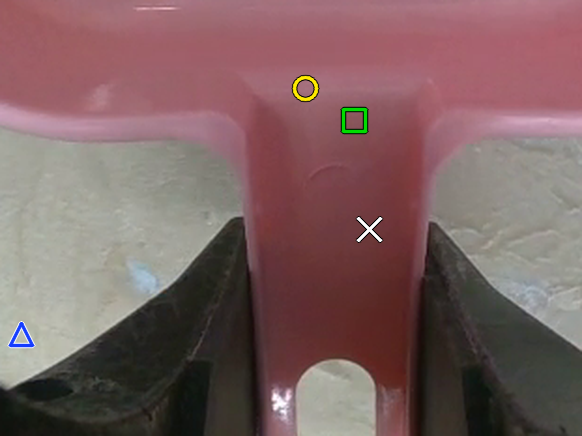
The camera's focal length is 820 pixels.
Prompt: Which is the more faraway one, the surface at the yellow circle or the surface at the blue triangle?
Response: surface at the blue triangle

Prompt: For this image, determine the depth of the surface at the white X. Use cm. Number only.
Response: 11.8

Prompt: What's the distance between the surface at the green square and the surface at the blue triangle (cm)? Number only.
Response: 10.2

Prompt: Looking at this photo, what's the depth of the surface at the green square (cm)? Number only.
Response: 11.3

